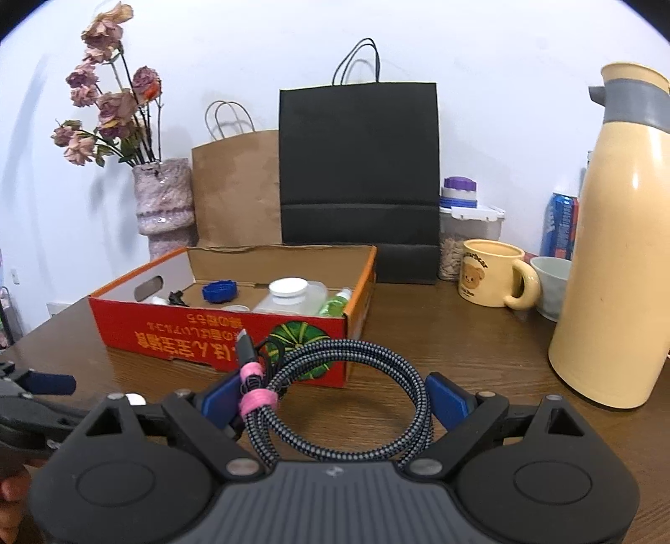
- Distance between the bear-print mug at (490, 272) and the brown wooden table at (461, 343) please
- The estimated distance from the brown wooden table at (461, 343) to the bear-print mug at (490, 272) is 12.9 centimeters.
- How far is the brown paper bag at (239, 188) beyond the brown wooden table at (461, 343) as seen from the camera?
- In this image, the brown paper bag at (239, 188) is behind the brown wooden table at (461, 343) by roughly 21.3 centimeters.
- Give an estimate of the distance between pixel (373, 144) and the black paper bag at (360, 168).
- The distance of pixel (373, 144) from the black paper bag at (360, 168) is about 4.4 centimeters.
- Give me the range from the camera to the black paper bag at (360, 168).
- The estimated depth of the black paper bag at (360, 168) from the camera is 44.7 centimeters.
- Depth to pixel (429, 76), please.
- From where the picture was taken, pixel (429, 76) is about 45.4 centimeters away.
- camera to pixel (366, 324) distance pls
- The distance from the camera to pixel (366, 324) is 37.5 centimeters.
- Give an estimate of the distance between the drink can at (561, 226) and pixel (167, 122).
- The straight-line distance between the drink can at (561, 226) and pixel (167, 122) is 87.7 centimeters.
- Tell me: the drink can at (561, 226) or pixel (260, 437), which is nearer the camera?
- Comparing the drink can at (561, 226) and pixel (260, 437), the smaller distance from the camera belongs to pixel (260, 437).
